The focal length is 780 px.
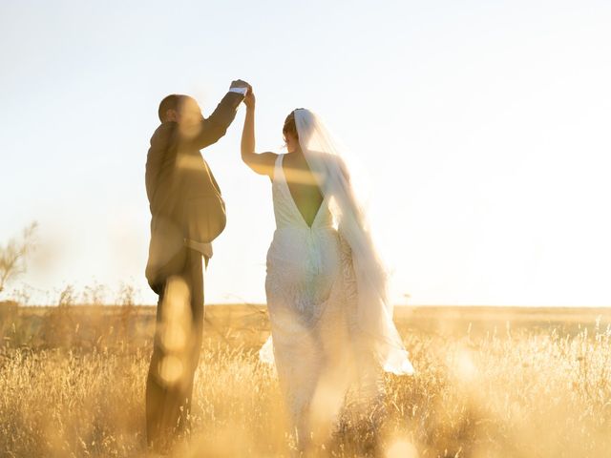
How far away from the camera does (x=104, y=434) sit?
6.01 meters

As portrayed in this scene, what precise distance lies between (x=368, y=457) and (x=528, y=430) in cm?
153

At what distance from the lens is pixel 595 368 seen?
679 cm

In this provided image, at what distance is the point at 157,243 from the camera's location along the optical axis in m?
5.66

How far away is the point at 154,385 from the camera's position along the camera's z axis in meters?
5.57

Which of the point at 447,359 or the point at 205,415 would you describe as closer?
the point at 205,415

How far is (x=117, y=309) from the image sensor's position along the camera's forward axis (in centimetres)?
1099

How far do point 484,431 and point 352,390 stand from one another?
1088 millimetres

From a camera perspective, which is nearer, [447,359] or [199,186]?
[199,186]

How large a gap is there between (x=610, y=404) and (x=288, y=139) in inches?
130

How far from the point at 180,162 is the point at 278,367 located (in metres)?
1.66

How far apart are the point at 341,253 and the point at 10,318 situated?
9.34 m

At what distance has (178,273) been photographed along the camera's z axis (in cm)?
556

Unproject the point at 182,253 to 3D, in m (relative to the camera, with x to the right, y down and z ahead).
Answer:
(-0.88, 0.18, 5.58)

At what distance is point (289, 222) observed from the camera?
18.5ft

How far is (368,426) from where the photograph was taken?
17.2ft

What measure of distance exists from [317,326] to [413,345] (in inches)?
133

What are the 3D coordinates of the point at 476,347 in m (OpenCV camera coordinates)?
(1.89, 1.31, 8.57)

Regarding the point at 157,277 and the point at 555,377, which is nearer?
the point at 157,277

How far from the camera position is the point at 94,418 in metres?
6.50

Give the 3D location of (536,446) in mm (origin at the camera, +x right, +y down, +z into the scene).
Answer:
(1626, 1532, 5473)
